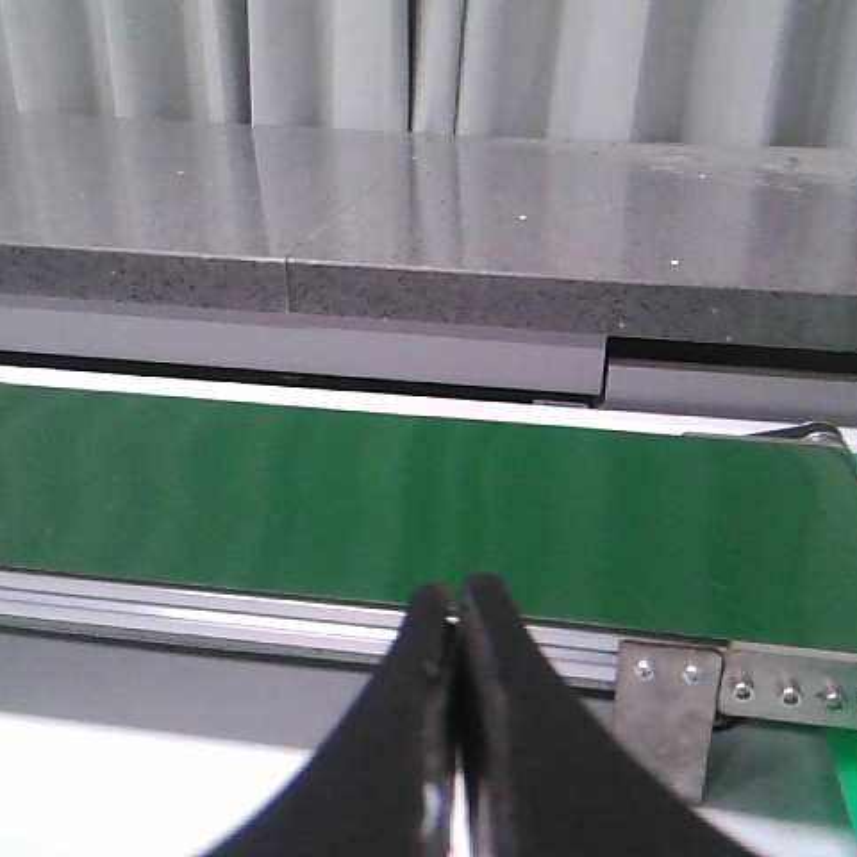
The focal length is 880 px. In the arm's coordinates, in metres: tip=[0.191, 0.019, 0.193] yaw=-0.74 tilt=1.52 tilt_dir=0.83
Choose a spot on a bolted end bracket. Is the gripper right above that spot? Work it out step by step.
Bolted end bracket: at (666, 686)
Where the gripper would land: below the image
Gap right in the image ≈ 0.074 m
Gap up in the image ≈ 0.143 m
Image right, in the arm's axes = (cos(yaw), sin(yaw)) = (cos(-0.74), sin(-0.74)) = (0.738, -0.674)
Image up, in the arm's axes = (-sin(yaw), cos(yaw)) = (0.674, 0.738)
Move = gap right × image right + gap up × image up = 0.074 × (0.738, -0.674) + 0.143 × (0.674, 0.738) = (0.151, 0.056) m
Target = tip + move = (0.191, 0.019) + (0.151, 0.056) = (0.342, 0.075) m
Distance to move = √(0.151² + 0.056²) = 0.161 m
Lined up (within 0.02 m)? 0.161 ≥ 0.02, so no
